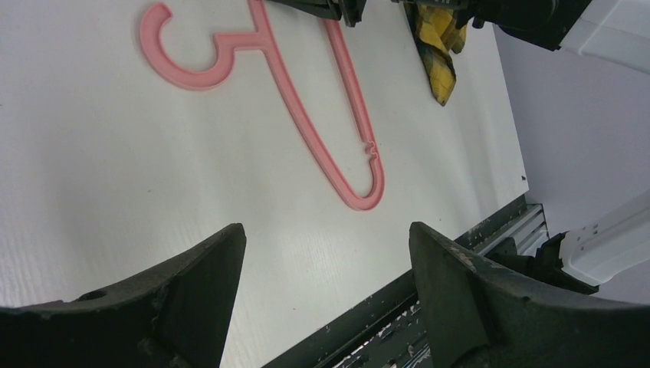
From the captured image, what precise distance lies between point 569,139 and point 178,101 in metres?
0.779

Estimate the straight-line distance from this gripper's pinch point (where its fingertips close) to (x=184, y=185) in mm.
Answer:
169

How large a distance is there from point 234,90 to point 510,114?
65.5 centimetres

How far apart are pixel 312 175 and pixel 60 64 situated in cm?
22.3

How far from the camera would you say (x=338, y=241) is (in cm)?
36.8

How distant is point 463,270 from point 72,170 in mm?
253

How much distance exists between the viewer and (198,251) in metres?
0.104

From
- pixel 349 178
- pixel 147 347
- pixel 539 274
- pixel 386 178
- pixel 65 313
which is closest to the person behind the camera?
pixel 65 313

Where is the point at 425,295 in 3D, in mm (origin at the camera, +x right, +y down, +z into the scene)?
(35, 41, 122)

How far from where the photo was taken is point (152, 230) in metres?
0.251

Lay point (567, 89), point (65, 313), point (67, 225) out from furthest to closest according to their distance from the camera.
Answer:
point (567, 89), point (67, 225), point (65, 313)

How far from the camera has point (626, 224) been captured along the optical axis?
0.379 meters

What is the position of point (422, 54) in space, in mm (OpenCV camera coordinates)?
(145, -206, 517)

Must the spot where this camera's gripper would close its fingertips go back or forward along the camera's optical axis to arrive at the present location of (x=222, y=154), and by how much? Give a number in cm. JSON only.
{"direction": "forward", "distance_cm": 14.5}

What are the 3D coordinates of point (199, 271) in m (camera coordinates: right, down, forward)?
(-0.038, 0.025, 0.096)

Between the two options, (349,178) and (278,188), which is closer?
(278,188)

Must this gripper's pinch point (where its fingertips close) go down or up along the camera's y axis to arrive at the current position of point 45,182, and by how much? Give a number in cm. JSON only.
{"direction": "up", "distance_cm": 2.0}

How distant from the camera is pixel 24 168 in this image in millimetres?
208

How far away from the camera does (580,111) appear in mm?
686

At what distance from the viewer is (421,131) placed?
1.641 ft

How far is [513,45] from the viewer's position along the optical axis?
0.745m

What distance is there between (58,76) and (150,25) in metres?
0.080

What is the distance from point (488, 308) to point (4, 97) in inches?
11.28

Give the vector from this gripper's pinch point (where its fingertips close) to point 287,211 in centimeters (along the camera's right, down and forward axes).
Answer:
(-4.1, 0.8, 18.1)

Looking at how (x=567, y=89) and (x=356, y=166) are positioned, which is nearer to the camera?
(x=356, y=166)

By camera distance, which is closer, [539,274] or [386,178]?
[386,178]

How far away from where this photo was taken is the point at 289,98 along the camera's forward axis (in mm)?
343
